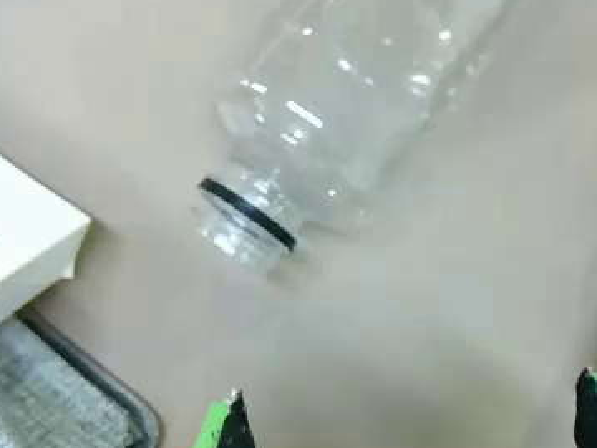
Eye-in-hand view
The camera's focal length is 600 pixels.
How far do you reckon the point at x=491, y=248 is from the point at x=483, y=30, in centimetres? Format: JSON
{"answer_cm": 9.8}
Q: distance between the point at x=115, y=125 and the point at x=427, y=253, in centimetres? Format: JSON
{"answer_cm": 14.9}
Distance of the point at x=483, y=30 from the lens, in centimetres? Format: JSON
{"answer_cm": 25.1}
